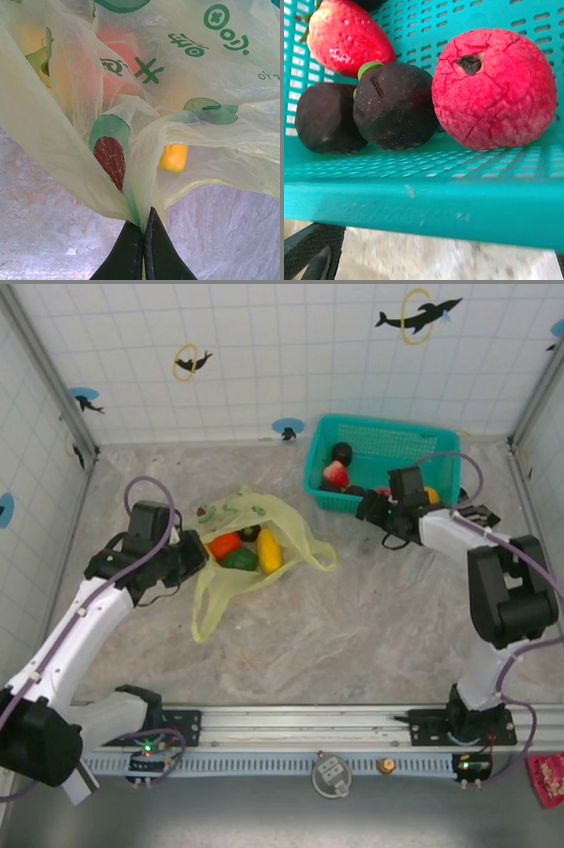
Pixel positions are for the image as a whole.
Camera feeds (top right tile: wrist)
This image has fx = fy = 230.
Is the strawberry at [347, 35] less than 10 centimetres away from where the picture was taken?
No.

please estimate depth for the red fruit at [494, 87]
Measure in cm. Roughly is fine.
10 centimetres.

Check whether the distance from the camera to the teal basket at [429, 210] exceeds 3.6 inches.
No.

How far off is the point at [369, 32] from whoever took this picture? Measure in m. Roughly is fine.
0.19 metres.

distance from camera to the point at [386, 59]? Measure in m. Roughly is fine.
0.19 metres.

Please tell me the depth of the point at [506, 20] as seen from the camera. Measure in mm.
158 millimetres.

